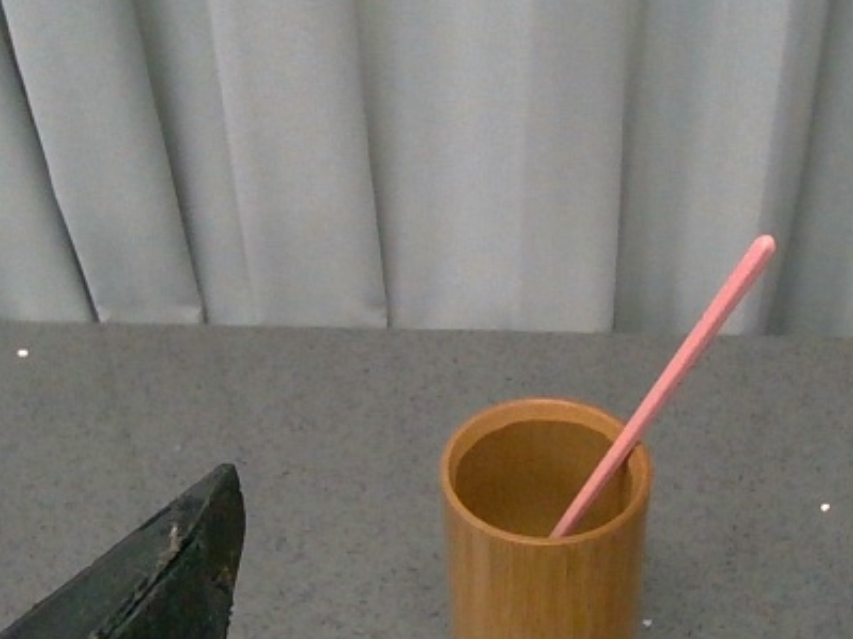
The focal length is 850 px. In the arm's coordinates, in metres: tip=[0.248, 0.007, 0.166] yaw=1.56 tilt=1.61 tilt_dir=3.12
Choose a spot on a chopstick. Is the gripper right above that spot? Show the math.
Chopstick: at (668, 383)
Spot straight below the gripper: below the picture
Gap right in the picture ≈ 0.050 m
Gap up in the picture ≈ 0.190 m
Picture right, in the arm's axes = (cos(yaw), sin(yaw)) = (cos(1.56), sin(1.56)) = (0.011, 1.000)
Picture up, in the arm's axes = (-sin(yaw), cos(yaw)) = (-1.000, 0.011)
Move = gap right * picture right + gap up * picture up = 0.050 * (0.011, 1.000) + 0.190 * (-1.000, 0.011) = (-0.189, 0.052) m
Goal = tip + move = (0.248, 0.007) + (-0.189, 0.052) = (0.059, 0.059) m
Distance to move = sqrt((-0.189)^2 + 0.052^2) = 0.196 m
Lined up (within 0.02 m)? 0.196 >= 0.02, so no
